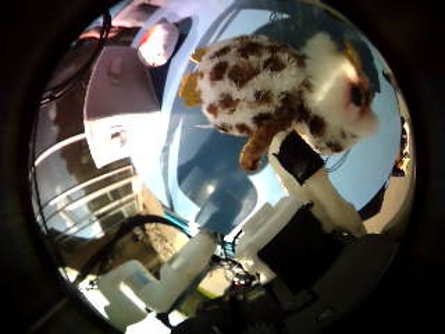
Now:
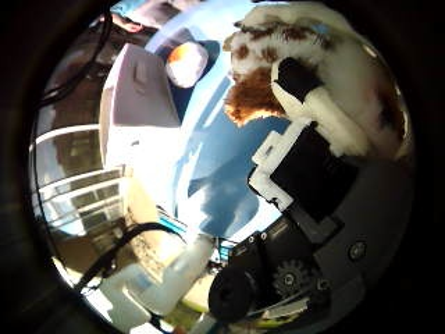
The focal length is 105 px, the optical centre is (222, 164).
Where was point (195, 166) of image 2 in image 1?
[179, 148]
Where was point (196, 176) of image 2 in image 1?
[182, 159]
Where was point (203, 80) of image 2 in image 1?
[178, 54]
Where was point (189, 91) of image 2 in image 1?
[165, 70]
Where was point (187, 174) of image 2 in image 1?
[173, 159]
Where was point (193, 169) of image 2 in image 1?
[178, 151]
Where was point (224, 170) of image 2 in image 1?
[210, 149]
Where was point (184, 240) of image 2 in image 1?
[187, 233]
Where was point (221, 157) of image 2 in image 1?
[204, 133]
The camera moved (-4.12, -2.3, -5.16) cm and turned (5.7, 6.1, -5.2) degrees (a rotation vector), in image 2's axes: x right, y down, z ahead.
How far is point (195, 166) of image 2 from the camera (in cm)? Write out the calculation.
In image 1: (179, 148)
Lens distortion: small
Without the rotation = (179, 148) rotated by (-5.7, -6.1, 5.2) degrees = (167, 154)
Shift in x = 167 - 195 = -28 px
Pixels from centre = 167 - 222 = -55 px
Depth = (focal length · move right - pixels from centre · move ahead) / shift = (105 · (-4.12) - (-55) · (-5.16)) / (-28) = (-432.6 - 283.8) / (-28) = -716.4 / (-28) = 25.6 cm
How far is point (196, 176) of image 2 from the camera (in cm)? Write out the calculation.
In image 1: (182, 159)
Lens distortion: small
Without the rotation = (182, 159) rotated by (-5.7, -6.1, 5.2) degrees = (169, 165)
Shift in x = 169 - 196 = -27 px
Pixels from centre = 169 - 222 = -53 px
Depth = (focal length · move right - pixels from centre · move ahead) / shift = (105 · (-4.12) - (-53) · (-5.16)) / (-27) = (-432.6 - 273.48) / (-27) = -706.08 / (-27) = 26.2 cm
